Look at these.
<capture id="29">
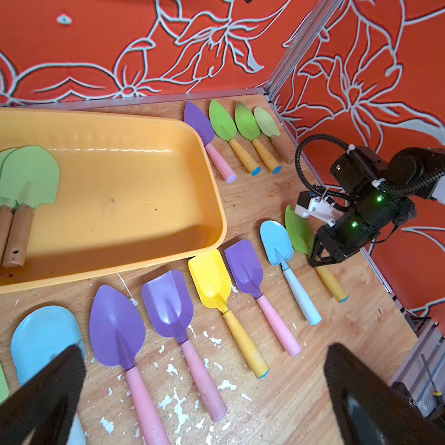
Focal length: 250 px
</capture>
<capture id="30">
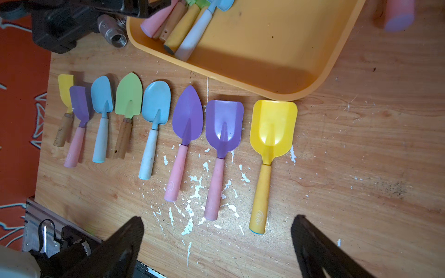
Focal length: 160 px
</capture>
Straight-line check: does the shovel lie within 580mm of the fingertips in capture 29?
yes

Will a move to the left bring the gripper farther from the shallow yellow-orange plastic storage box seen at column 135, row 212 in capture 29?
no

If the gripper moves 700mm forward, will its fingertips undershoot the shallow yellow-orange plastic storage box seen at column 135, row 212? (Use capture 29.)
no

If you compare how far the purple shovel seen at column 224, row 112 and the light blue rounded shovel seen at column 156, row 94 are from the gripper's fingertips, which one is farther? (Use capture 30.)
the light blue rounded shovel

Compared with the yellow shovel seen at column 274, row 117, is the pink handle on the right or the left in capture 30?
left

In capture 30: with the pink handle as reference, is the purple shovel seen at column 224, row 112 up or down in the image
up

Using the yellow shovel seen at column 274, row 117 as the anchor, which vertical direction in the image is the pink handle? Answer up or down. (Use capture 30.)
down

